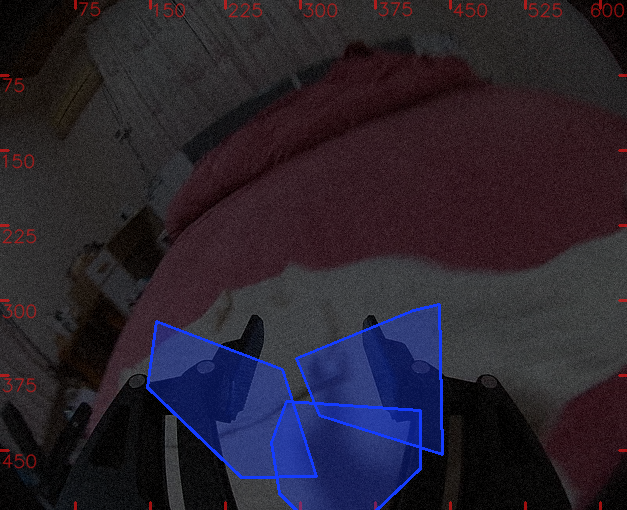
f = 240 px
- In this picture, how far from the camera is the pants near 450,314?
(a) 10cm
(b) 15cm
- b
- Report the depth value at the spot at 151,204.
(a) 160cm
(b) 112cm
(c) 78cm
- a
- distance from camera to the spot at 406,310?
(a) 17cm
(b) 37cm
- a
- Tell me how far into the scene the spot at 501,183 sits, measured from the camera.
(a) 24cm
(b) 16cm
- a
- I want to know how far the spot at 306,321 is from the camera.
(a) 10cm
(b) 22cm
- b
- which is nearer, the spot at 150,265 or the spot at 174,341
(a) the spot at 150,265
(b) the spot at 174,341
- b
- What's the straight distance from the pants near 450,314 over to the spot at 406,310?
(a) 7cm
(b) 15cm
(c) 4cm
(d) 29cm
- c
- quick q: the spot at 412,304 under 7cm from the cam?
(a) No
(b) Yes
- a
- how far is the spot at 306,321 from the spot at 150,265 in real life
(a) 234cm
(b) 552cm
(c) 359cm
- a
